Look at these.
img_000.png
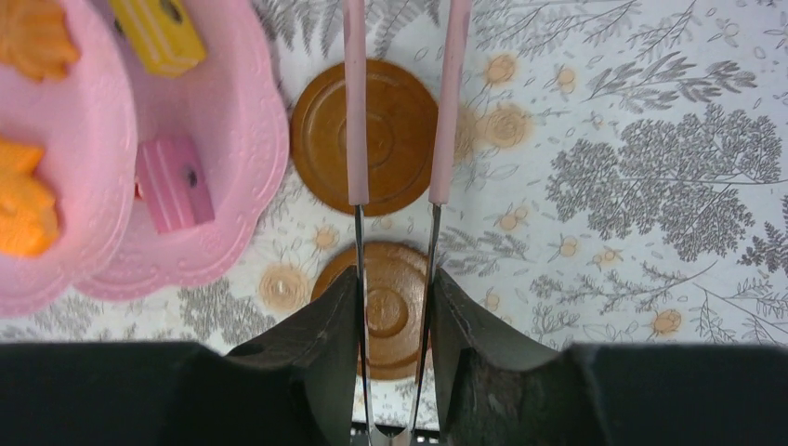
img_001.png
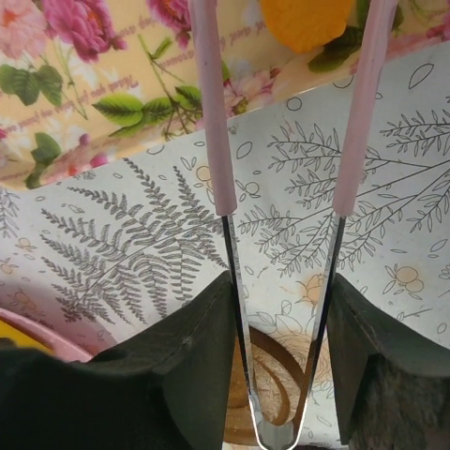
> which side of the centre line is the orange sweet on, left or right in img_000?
left
